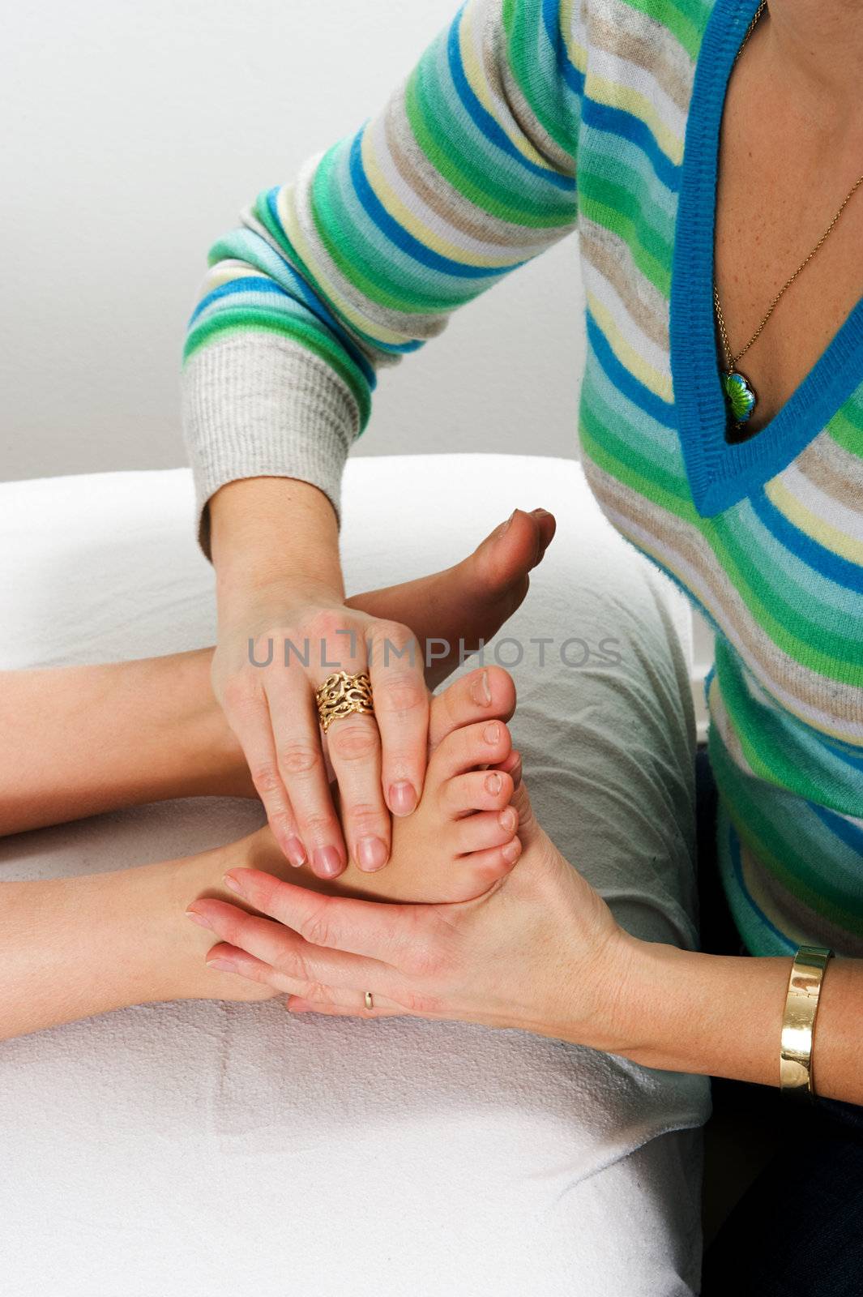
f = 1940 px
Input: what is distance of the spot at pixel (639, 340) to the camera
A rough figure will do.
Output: Approximately 0.86 meters
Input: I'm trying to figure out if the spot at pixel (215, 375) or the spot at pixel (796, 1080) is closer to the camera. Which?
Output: The spot at pixel (796, 1080)
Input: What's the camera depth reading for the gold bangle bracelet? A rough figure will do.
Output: Approximately 0.80 meters
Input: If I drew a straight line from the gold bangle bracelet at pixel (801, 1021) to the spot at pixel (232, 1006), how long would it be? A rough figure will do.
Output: Approximately 0.26 meters
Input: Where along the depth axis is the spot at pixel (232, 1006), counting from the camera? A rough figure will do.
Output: Approximately 0.88 meters
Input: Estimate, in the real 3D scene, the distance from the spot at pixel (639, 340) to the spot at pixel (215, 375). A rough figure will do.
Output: Approximately 0.26 meters
